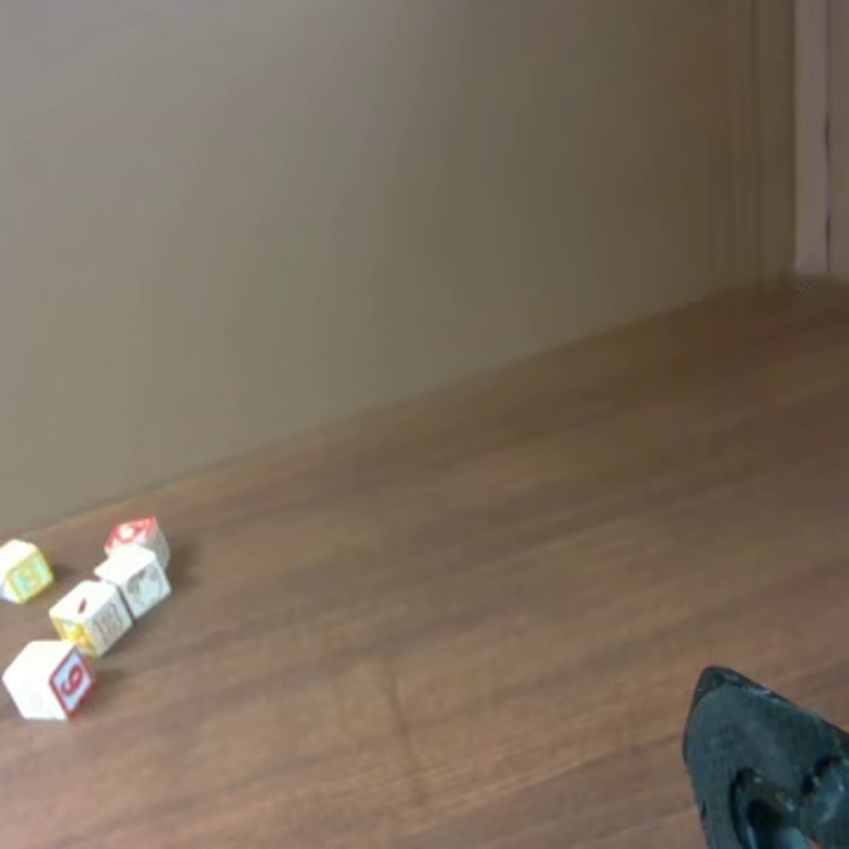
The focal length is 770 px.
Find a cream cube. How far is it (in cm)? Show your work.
Pixel: (50, 680)
Edge pixels: (3, 680), (93, 680)
Size in pixels = 93 - 3 = 90 px
Actual size ≈ 4.6 cm
Distance = focal length · actual size / size in pixels = 770 · 4.6 / 90 = 39.4 cm
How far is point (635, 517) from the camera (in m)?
0.42
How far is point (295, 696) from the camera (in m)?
0.37
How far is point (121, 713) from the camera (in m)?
0.40
